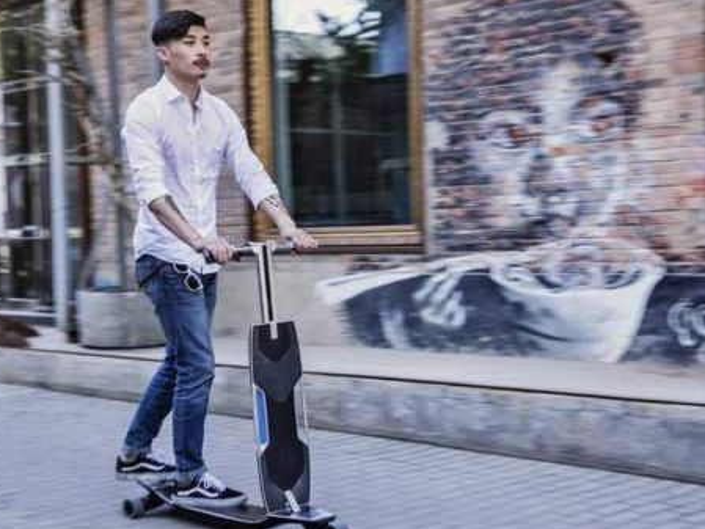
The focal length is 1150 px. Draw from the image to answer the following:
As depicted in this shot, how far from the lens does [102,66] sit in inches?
428

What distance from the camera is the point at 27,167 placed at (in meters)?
12.2

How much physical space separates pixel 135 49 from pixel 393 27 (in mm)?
2831

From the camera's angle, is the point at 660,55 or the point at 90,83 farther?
the point at 90,83

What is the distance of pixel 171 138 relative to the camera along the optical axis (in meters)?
4.96

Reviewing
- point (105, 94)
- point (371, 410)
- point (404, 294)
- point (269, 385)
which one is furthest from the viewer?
point (105, 94)

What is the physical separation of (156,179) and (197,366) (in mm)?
833

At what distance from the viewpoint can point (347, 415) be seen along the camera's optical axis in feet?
23.3

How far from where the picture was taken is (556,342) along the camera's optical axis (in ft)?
24.9

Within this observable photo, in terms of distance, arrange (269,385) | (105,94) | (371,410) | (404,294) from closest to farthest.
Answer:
1. (269,385)
2. (371,410)
3. (404,294)
4. (105,94)

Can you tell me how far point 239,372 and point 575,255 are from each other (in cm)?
236

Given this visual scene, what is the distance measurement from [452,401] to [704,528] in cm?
195

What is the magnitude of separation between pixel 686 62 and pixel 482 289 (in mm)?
2048

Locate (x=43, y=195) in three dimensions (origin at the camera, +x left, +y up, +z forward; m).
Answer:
(3.28, 0.73, 12.07)

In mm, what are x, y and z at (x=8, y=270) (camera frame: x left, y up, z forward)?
(3763, -70, 12453)

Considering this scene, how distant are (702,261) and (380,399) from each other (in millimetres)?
2087

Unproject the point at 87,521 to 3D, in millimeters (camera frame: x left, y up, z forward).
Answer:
(1192, -1157, 5139)

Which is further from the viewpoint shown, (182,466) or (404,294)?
(404,294)

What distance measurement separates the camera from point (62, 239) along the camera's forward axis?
9930 millimetres

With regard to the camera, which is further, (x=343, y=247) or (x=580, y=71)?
(x=343, y=247)

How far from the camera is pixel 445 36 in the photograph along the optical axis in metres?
8.29

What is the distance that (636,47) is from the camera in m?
7.22

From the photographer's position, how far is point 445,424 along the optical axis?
6.61m
